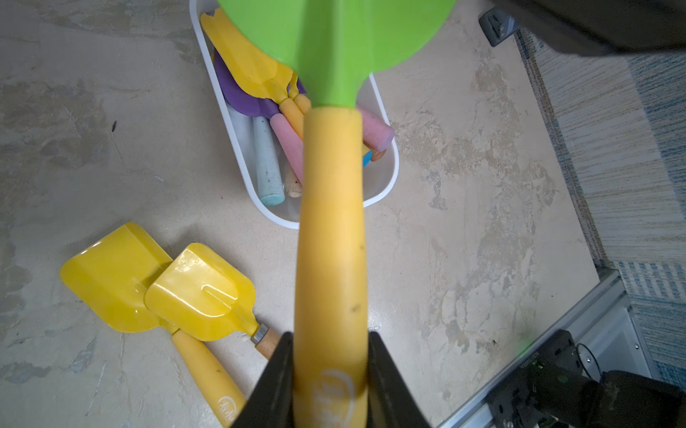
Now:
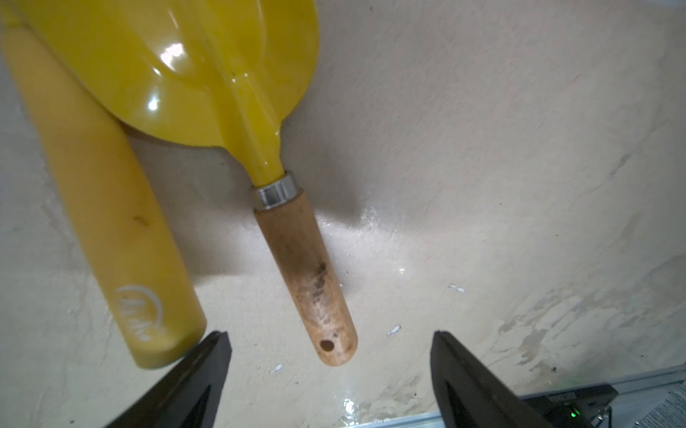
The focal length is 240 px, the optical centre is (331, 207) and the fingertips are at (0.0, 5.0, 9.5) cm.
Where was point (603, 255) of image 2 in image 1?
[438, 265]
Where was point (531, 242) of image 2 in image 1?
[391, 283]
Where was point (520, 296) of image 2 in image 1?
[414, 311]
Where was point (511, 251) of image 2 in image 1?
[384, 293]
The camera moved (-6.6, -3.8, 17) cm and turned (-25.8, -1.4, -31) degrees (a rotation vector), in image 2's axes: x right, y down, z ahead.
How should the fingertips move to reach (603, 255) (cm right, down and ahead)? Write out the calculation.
Same point in image 1: (438, 265)
Lens distortion: small
Without the rotation = (438, 265) rotated by (25.8, 1.4, 31) degrees = (424, 207)
Parallax in x = 424 - 603 = -179 px
Pixels from centre = 424 - 331 = 93 px
Depth = (focal length × move right - pixels from centre × move ahead) / parallax = (240 × (-6.6) - 93 × 17) / (-179) = (-1584 - 1581) / (-179) = -3165 / (-179) = 17.7 cm
Right of the camera ≈ 20.2 cm
Down from the camera ≈ 3.4 cm
From the fingertips = (right, down, depth) - fingertips = (20.2, 3.4, 17.7) - (0.0, 5.0, 9.5) = (20.2, -1.6, 8.2) cm
Between the fingers? no
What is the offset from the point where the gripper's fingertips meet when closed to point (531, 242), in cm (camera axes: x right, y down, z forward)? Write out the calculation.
Same point in image 1: (391, 283)
Lens distortion: small
Without the rotation = (391, 283) rotated by (25.8, 1.4, 31) degrees = (376, 198)
Parallax in x = 376 - 531 = -155 px
Pixels from centre = 376 - 331 = 45 px
Depth = (focal length × move right - pixels from centre × move ahead) / parallax = (240 × (-6.6) - 45 × 17) / (-155) = (-1584 - 765) / (-155) = -2349 / (-155) = 15.2 cm
Right of the camera ≈ 12.8 cm
Down from the camera ≈ 2.1 cm
From the fingertips = (right, down, depth) - fingertips = (12.8, 2.1, 15.2) - (0.0, 5.0, 9.5) = (12.8, -2.9, 5.7) cm
Between the fingers? no
